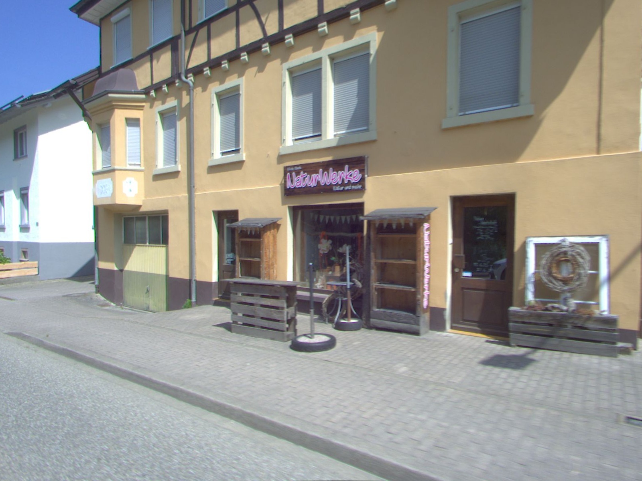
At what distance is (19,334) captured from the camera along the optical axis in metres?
7.43

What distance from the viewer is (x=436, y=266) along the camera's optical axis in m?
6.26

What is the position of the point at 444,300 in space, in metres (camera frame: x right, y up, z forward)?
(1.96, -0.91, 6.16)

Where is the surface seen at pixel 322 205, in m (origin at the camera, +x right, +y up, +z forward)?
(0.04, 0.66, 7.85)

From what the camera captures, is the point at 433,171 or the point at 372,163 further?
the point at 372,163

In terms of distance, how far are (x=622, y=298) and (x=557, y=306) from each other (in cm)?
76

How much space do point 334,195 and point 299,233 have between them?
1.48 meters

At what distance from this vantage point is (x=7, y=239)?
66.4ft

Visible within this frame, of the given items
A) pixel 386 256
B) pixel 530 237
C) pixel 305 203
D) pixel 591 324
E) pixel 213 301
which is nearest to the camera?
pixel 591 324

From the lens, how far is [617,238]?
188 inches

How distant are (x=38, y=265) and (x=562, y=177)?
20.0m

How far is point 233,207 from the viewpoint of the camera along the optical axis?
9333mm

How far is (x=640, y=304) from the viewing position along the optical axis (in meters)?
4.59

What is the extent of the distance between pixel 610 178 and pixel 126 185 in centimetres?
1171

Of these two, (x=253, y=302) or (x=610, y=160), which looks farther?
(x=253, y=302)

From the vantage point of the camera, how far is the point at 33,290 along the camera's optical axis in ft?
47.1

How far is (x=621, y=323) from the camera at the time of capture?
4555 millimetres

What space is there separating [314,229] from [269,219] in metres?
1.23

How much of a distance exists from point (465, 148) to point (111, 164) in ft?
35.3

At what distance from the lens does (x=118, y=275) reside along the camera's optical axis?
1310 cm

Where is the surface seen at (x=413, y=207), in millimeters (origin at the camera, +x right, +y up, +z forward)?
(1532, 519, 6450)

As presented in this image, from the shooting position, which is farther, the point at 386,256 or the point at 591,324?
the point at 386,256

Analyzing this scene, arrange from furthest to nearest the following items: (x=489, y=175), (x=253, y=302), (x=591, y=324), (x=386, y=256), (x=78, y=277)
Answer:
(x=78, y=277) → (x=386, y=256) → (x=253, y=302) → (x=489, y=175) → (x=591, y=324)
